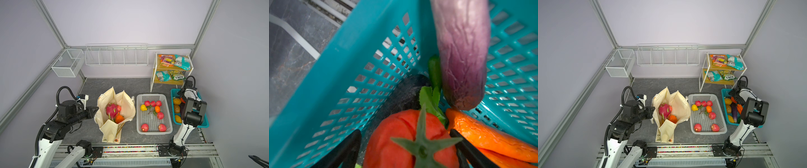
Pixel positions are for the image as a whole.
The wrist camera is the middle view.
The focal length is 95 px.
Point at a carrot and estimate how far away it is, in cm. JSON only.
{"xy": [480, 131], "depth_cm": 10.9}
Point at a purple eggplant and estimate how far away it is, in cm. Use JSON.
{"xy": [462, 58], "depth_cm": 6.1}
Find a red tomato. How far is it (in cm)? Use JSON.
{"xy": [392, 131], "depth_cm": 7.0}
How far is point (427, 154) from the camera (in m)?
0.06
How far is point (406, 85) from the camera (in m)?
0.11
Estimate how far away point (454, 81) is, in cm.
7.7
